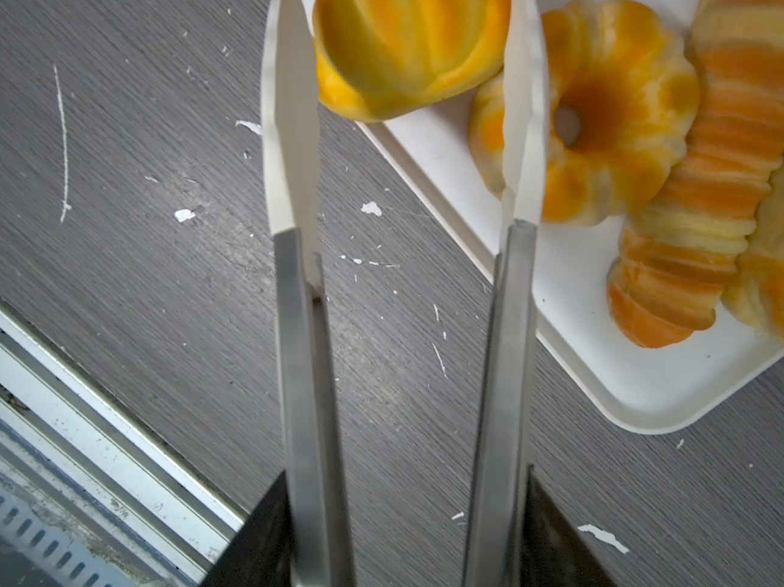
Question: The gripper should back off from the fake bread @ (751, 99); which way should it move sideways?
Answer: left

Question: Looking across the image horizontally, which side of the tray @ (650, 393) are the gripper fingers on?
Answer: left

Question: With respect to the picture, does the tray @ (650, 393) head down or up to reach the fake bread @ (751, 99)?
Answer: up

